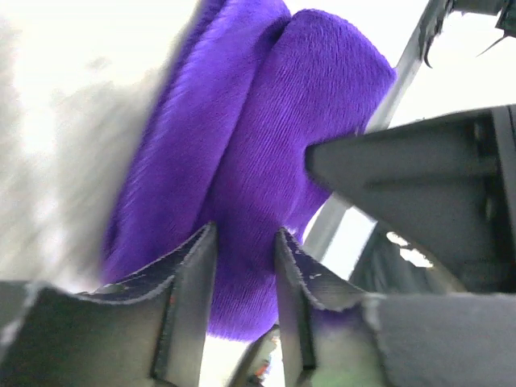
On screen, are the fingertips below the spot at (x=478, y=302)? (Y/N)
N
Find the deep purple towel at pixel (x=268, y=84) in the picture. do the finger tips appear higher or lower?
lower
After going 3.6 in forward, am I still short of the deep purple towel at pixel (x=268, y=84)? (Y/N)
N
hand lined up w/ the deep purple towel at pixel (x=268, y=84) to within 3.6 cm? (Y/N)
N
